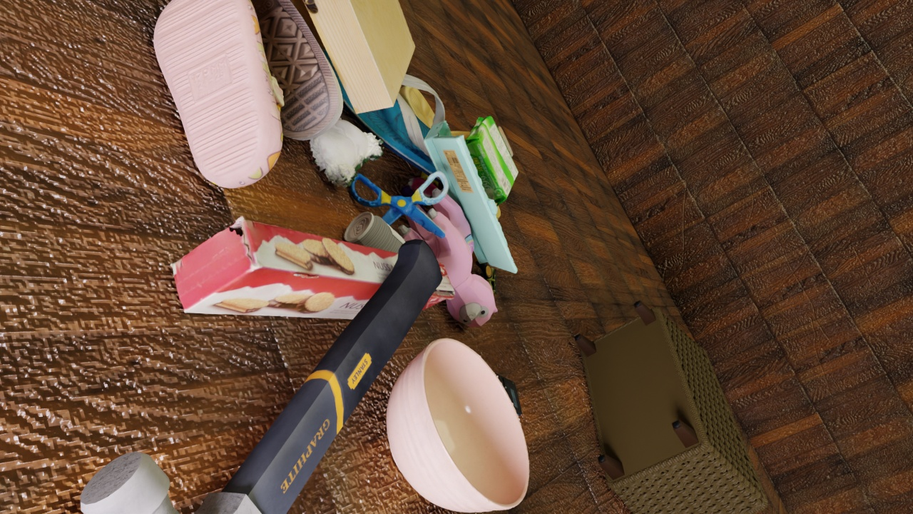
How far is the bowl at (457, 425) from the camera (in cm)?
56.9
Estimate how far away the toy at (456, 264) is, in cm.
79.0
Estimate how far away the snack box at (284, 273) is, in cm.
54.7
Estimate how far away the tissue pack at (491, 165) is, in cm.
96.2
